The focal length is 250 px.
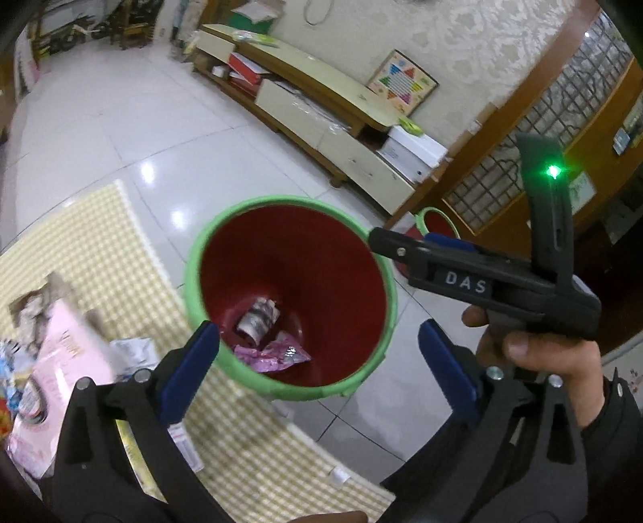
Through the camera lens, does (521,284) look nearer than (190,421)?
Yes

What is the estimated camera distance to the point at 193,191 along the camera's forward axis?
2.614ft

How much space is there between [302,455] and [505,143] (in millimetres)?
1300

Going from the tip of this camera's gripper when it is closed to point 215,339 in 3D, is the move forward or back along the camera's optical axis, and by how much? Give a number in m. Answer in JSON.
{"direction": "back", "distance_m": 0.030}

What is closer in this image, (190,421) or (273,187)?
(190,421)

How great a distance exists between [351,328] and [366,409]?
19.04 inches

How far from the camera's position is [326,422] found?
581 mm

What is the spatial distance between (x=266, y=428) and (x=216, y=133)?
1199 mm

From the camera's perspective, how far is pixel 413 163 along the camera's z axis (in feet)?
3.066

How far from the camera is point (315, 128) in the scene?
1.034 meters

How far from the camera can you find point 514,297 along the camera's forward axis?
94mm

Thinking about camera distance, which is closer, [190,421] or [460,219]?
[190,421]

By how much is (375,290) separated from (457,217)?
110.6cm

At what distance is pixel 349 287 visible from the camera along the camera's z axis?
36.5cm

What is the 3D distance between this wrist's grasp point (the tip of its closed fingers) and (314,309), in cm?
31.9

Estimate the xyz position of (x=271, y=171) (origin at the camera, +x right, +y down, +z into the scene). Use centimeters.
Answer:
(-21.5, -35.5, 102.3)

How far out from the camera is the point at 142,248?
21.4 cm

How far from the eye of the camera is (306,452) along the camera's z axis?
6.95 inches

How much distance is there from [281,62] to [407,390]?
1.487 meters

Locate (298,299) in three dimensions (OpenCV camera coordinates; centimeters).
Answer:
(-4.1, 8.8, 46.2)

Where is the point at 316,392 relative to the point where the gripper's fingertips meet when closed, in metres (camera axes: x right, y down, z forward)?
(-0.003, 0.087, 0.061)

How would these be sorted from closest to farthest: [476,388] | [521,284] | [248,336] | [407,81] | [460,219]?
[476,388], [521,284], [248,336], [407,81], [460,219]

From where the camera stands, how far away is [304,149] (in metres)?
1.132

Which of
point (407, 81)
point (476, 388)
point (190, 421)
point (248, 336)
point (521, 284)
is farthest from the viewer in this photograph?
point (407, 81)

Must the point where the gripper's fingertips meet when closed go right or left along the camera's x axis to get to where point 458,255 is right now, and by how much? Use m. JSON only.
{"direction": "right", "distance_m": 0.072}

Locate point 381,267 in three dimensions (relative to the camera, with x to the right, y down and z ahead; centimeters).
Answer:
(7.7, 1.8, 31.0)

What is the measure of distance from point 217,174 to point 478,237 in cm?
130.9
